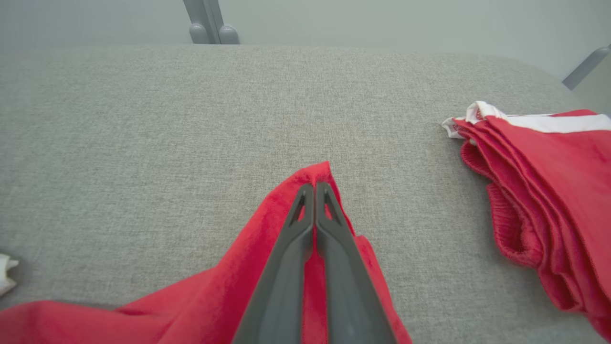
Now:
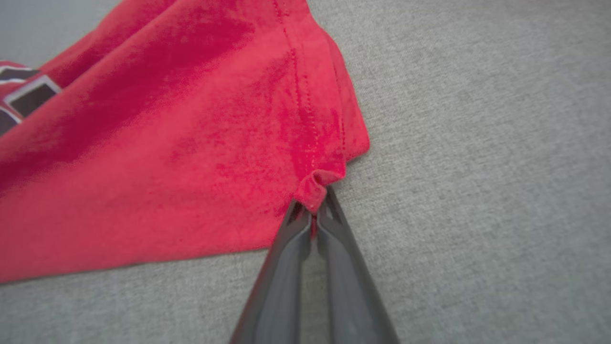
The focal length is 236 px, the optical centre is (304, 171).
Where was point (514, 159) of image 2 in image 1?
out of view
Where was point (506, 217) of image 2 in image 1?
out of view
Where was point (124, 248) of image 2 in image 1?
out of view
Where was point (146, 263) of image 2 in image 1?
out of view
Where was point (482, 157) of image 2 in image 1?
out of view
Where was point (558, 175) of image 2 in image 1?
out of view
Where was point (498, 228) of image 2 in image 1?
out of view
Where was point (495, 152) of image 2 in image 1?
out of view
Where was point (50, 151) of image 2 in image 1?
out of view
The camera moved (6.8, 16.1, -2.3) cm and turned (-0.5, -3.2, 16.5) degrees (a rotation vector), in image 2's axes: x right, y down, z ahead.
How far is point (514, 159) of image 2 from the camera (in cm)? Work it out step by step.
Match in image 1: out of view, so can't triangulate
Depth by eye ≈ 9.3 cm
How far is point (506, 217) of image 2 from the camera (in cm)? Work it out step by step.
Match in image 1: out of view, so can't triangulate
Depth by eye ≈ 8.6 cm
